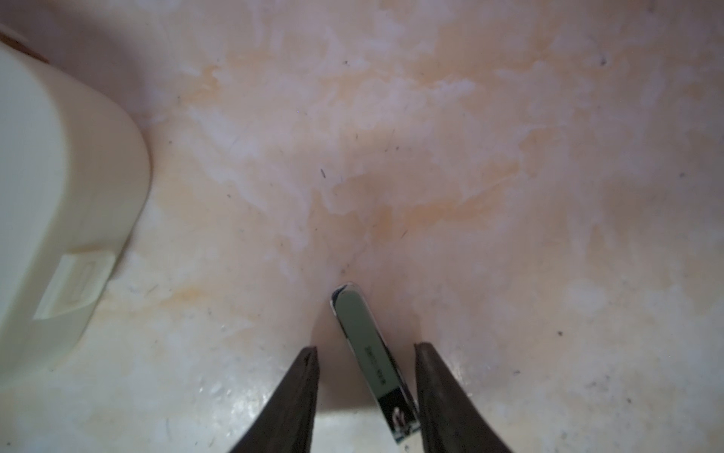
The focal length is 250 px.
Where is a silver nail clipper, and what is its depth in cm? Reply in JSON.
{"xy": [359, 321], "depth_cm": 9.8}
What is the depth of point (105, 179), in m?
0.080
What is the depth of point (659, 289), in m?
0.105
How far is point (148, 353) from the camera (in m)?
0.099
